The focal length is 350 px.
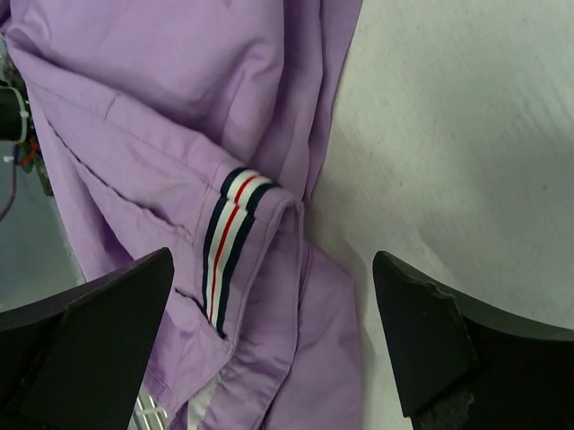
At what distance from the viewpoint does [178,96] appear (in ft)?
0.543

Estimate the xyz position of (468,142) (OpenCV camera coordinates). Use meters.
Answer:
(0.079, -0.034, 0.152)

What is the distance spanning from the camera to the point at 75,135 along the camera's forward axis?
0.605 feet

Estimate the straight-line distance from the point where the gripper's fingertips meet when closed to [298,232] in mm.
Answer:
34

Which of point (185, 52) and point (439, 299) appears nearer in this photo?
point (439, 299)

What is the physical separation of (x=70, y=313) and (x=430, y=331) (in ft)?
0.293

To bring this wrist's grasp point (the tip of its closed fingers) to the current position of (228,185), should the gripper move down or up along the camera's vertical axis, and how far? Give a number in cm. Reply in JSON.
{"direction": "up", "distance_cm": 3.2}

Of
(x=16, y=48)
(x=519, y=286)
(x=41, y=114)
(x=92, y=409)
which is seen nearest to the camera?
(x=92, y=409)

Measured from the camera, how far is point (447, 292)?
0.318ft

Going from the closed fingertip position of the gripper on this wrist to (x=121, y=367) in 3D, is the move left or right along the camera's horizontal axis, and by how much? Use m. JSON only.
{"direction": "left", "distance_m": 0.043}

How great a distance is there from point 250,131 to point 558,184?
0.132 metres

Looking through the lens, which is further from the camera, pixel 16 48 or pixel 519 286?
pixel 16 48

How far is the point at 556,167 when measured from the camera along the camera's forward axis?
0.441 ft

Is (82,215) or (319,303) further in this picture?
(82,215)

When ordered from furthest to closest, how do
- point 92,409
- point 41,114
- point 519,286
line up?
point 41,114, point 519,286, point 92,409

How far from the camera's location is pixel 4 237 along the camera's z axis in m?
0.542

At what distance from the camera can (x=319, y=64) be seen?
0.576 feet

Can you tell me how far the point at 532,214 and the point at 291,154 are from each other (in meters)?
0.111

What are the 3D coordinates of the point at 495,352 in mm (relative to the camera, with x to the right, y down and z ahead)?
(38, 24, 64)

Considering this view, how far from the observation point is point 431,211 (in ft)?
0.542

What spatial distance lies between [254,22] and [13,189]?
526 mm

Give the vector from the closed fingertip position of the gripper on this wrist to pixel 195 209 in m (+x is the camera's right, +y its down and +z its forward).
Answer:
(-0.037, -0.022, 0.017)

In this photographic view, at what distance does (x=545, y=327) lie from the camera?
73 millimetres

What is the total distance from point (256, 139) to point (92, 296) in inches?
4.26

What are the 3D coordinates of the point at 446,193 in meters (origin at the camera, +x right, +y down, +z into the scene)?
(0.073, -0.013, 0.160)

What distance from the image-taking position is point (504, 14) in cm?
13.8

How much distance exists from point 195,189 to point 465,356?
127mm
